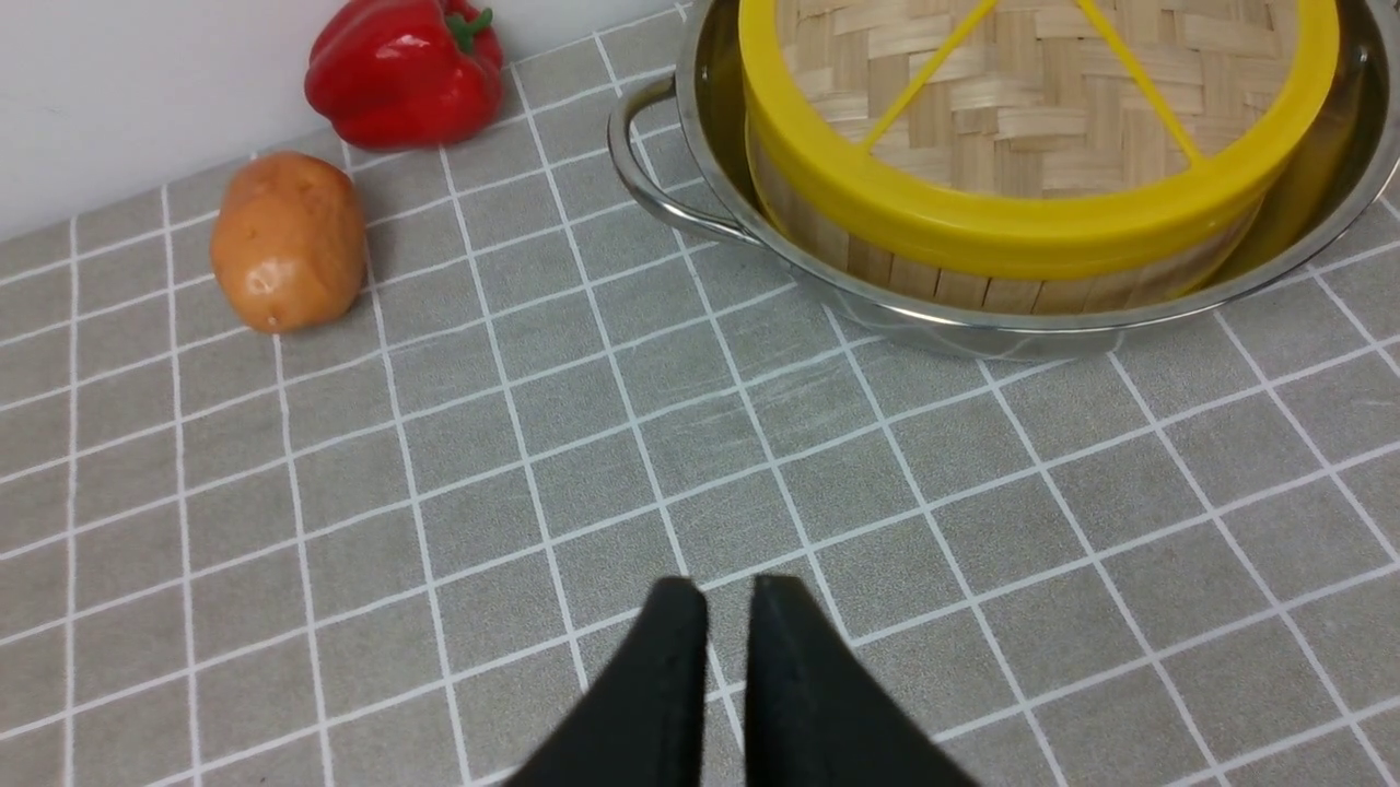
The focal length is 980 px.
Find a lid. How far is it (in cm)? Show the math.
Location: (1037, 121)
Opposite edges: (759, 124), (1309, 124)
Size in pixels = 1309 − 759 = 550 px
Real size ≈ 19.1 cm
Depth = focal length × real size / size in pixels = 980 × 19.1 / 550 = 34.0 cm
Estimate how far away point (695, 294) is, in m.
0.437
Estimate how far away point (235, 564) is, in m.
0.396
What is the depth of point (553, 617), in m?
0.371
